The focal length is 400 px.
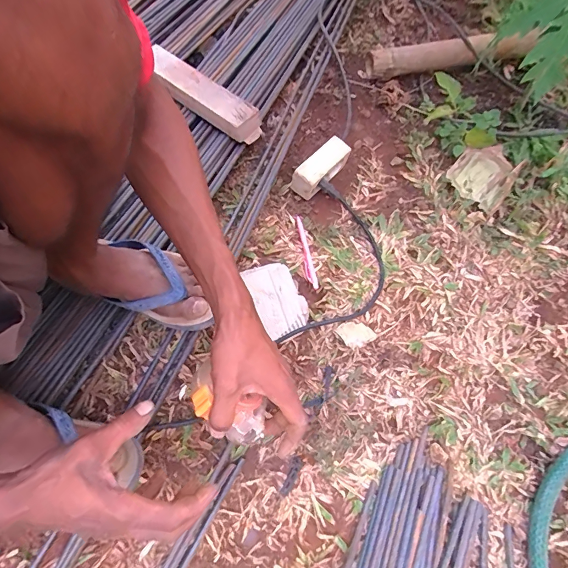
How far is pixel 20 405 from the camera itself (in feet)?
1.491

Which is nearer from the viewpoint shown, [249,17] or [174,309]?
[174,309]

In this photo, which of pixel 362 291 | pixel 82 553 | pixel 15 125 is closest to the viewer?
pixel 15 125

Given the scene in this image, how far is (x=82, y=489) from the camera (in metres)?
0.319

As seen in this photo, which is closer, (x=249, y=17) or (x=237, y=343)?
(x=237, y=343)

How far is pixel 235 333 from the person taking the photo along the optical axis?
373mm

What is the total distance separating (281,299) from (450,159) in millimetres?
399

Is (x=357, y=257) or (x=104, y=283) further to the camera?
(x=357, y=257)

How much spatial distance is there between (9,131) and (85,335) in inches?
17.36

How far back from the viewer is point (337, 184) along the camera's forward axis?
2.363ft

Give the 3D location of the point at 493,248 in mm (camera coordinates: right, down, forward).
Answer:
(339, -57, 647)

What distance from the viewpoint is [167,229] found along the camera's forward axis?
0.409 metres

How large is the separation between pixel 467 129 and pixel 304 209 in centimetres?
33.2

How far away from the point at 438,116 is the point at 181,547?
2.552 ft

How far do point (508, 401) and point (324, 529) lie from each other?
302 millimetres

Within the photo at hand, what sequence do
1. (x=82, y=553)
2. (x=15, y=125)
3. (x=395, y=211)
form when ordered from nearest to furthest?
(x=15, y=125) → (x=82, y=553) → (x=395, y=211)

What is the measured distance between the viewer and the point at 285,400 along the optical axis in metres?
0.390

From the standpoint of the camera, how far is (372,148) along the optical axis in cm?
75.1

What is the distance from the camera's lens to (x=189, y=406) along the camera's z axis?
0.517 m

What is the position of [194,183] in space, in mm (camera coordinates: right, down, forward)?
(-91, -102, 406)

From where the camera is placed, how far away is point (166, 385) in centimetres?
53.1

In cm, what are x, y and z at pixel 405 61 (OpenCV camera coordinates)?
(24.3, -44.6, 80.2)

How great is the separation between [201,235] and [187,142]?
10.4 cm
